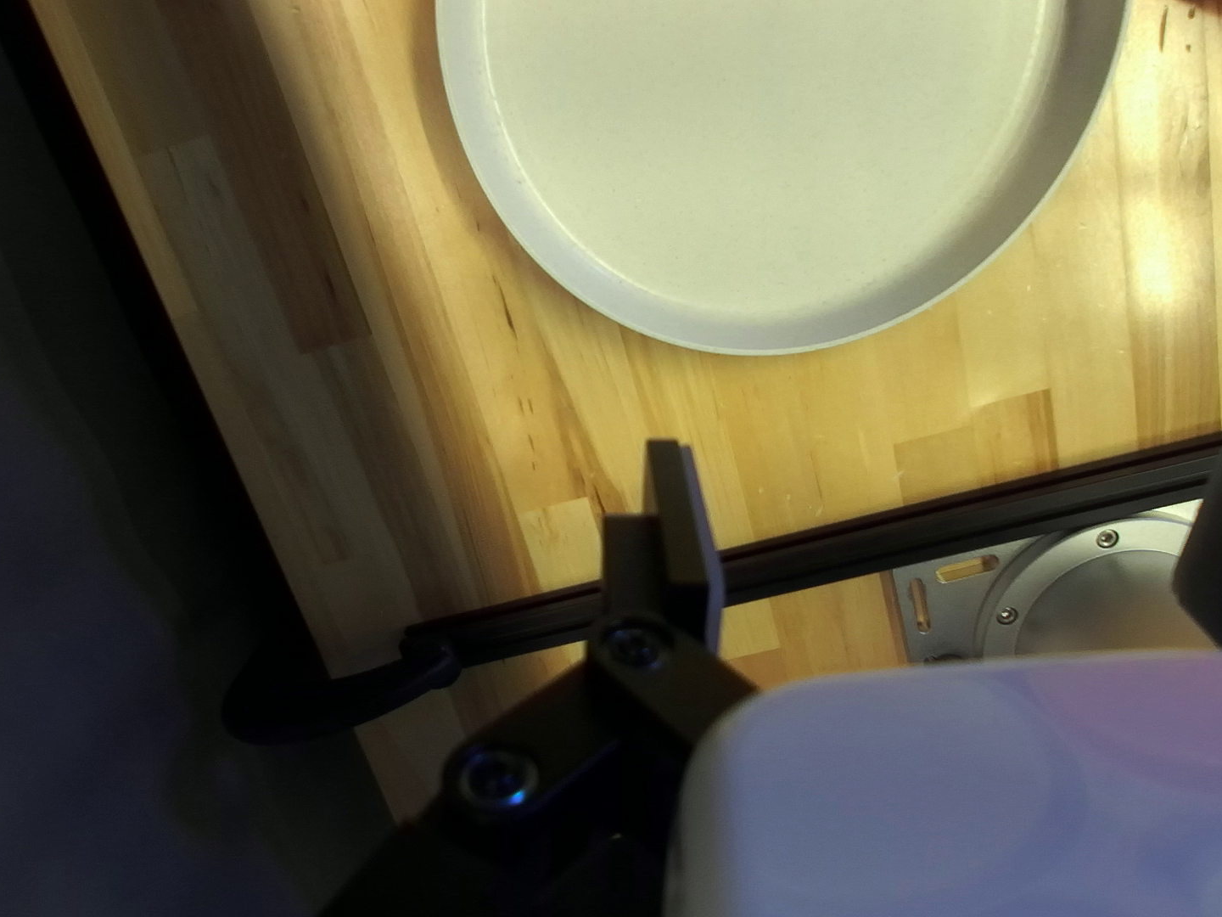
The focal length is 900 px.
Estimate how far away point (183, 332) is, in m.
0.396
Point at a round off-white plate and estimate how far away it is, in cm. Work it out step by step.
Pixel: (764, 164)
Opposite edges: (478, 177), (1059, 177)
Size in pixels = 1059 - 478 = 581 px
Physical size ~ 22.4 cm
Depth = focal length * physical size / size in pixels = 900 * 22.4 / 581 = 34.7 cm
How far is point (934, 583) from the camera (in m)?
0.430
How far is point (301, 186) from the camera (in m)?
0.373
